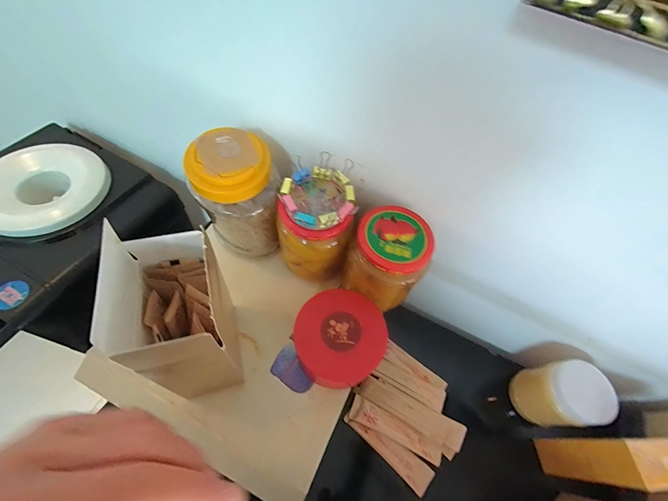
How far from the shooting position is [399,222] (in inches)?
13.12

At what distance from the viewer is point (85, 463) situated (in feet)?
0.422

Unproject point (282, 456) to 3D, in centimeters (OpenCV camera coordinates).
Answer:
(-5.4, 21.9, 31.8)

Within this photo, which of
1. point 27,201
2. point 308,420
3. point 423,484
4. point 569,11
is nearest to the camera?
point 569,11

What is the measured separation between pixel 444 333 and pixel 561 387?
0.569 feet

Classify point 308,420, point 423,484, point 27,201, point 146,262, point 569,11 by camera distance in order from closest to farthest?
point 569,11 < point 146,262 < point 308,420 < point 423,484 < point 27,201

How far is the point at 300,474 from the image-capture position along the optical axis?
312 millimetres

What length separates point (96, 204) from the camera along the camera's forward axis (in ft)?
1.471

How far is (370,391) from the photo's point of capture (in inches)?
16.19

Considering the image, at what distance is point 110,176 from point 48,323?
0.745 ft

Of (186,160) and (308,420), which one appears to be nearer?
(186,160)

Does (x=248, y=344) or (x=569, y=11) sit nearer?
(x=569, y=11)

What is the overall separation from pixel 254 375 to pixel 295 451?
0.093m

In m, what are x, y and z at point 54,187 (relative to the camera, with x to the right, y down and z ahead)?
(-0.425, -0.096, 0.455)

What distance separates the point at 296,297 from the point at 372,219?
16.3cm

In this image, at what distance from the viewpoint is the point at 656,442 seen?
11.75 inches

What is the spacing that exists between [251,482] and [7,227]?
45.4 cm

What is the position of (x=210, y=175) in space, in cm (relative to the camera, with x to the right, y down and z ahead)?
(-12.3, -7.4, 29.7)

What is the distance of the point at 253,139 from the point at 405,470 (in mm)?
437

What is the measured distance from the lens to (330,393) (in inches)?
13.87

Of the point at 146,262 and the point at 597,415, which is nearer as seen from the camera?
the point at 146,262

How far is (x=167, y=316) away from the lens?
10.31 inches

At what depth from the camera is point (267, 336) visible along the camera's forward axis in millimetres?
388
